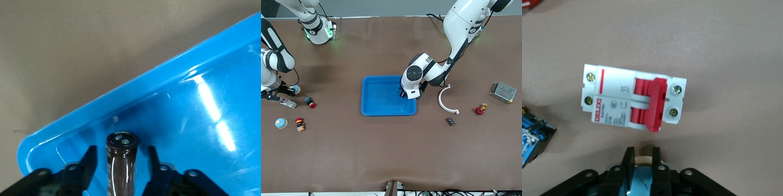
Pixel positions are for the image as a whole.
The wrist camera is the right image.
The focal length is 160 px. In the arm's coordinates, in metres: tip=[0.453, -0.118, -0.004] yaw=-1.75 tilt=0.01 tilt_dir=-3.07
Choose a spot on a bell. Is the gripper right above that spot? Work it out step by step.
Bell: at (642, 181)
Going straight down, the gripper lands at: (643, 156)
Error right in the image ≈ 0.001 m
Error up in the image ≈ -0.010 m
Image right, in the arm's axes = (cos(yaw), sin(yaw)) = (cos(-1.75), sin(-1.75)) = (-0.178, -0.984)
Image up, in the arm's axes = (-sin(yaw), cos(yaw)) = (0.984, -0.178)
Move = error right · image right + error up · image up = 0.001 · (-0.178, -0.984) + (-0.010) · (0.984, -0.178) = (-0.010, 0.001) m
New position = tip + move = (0.453, -0.118) + (-0.010, 0.001) = (0.443, -0.117) m
Length of the move = √((-0.010)² + 0.001²) = 0.010 m
Lined up (within 0.02 m)? 0.010 < 0.02, so yes
